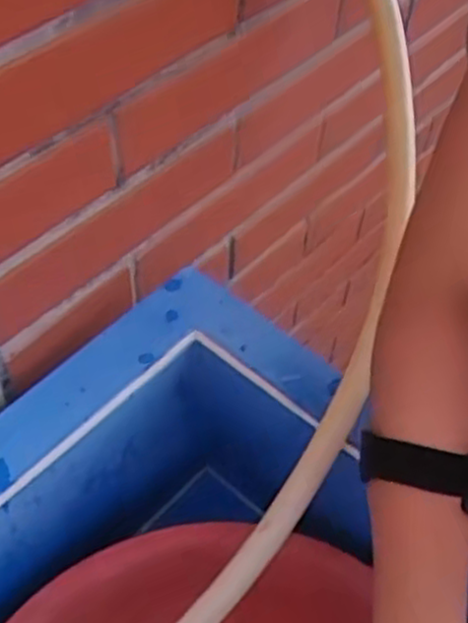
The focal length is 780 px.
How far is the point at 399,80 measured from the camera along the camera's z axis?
1.804 feet

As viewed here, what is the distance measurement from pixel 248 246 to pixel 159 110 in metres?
0.25

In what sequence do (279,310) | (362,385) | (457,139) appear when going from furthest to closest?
(279,310), (362,385), (457,139)

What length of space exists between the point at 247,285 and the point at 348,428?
31.5cm

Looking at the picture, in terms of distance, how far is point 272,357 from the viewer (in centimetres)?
56.4

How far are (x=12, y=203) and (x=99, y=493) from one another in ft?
0.79

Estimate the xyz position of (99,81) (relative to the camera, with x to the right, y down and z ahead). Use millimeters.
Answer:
(-81, -138, 477)

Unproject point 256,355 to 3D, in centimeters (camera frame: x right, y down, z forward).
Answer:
(1.7, 3.2, 56.5)

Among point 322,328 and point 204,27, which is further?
point 322,328

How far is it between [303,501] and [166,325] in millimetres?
168

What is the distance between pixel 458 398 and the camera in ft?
1.29

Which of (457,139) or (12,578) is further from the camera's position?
(12,578)

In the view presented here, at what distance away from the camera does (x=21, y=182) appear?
473 millimetres

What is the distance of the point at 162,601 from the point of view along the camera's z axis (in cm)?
56.5

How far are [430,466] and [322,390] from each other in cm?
16.3

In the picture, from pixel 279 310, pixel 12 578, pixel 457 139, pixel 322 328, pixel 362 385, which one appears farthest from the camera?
pixel 322 328

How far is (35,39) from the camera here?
1.385ft

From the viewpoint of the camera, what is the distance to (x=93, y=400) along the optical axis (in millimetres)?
541

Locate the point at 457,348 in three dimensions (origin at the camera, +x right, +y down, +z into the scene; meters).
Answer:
(0.114, 0.019, 0.395)

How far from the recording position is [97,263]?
1.889 ft

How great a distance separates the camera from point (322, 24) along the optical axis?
64.3 centimetres

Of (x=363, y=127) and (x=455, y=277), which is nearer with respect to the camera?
(x=455, y=277)

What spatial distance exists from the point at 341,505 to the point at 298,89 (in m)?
0.35
